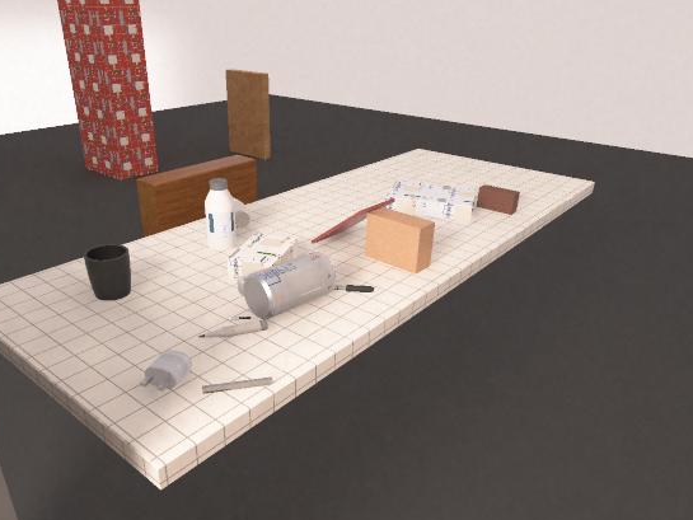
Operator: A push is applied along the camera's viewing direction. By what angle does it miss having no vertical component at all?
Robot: 24°.
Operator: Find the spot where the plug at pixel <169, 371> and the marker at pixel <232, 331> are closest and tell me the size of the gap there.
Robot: 6.1 centimetres.
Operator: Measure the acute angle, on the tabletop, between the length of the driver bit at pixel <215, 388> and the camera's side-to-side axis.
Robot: 17°.
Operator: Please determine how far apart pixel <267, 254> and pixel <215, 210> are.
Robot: 13.8 centimetres.
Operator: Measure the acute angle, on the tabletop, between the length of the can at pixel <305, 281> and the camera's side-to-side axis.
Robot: 45°.
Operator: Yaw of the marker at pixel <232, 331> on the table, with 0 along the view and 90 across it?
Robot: 65°.
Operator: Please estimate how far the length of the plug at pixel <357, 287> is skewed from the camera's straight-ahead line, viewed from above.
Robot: 89°.
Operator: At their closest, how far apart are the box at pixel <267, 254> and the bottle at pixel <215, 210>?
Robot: 4.3 centimetres.
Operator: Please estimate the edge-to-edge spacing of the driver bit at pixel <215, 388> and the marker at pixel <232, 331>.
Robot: 10.2 centimetres.
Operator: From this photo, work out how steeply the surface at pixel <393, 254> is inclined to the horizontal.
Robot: 90°.
